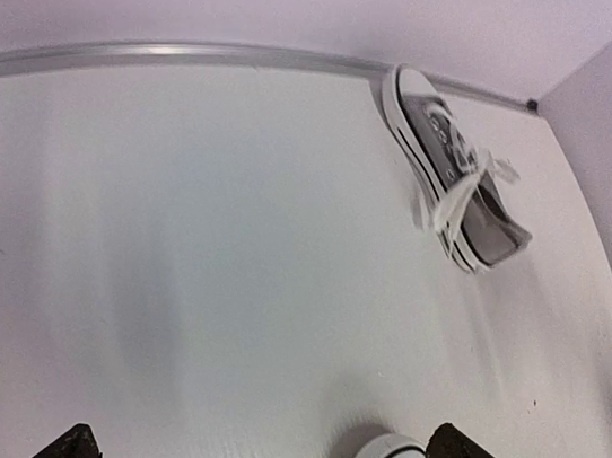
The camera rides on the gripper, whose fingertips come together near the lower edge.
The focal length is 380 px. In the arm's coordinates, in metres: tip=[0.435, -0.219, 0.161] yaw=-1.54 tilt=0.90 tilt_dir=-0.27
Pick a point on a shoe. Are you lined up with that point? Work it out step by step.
Shoe: pixel (478, 235)
Spot straight below the gripper: (180, 421)
Error right in the picture ≈ 0.258 m
Error up in the picture ≈ 0.158 m
Picture right, in the arm's axes = (cos(yaw), sin(yaw)) = (cos(-1.54), sin(-1.54)) = (0.031, -1.000)
Picture up, in the arm's axes = (-sin(yaw), cos(yaw)) = (1.000, 0.031)
Move = error right × picture right + error up × picture up = 0.258 × (0.031, -1.000) + 0.158 × (1.000, 0.031) = (0.166, -0.253) m
Goal = tip + move = (0.435, -0.219) + (0.166, -0.253) = (0.601, -0.472) m
Distance to move = √(0.166² + (-0.253)²) = 0.303 m
Lined up (within 0.02 m)? 0.303 ≥ 0.02, so no
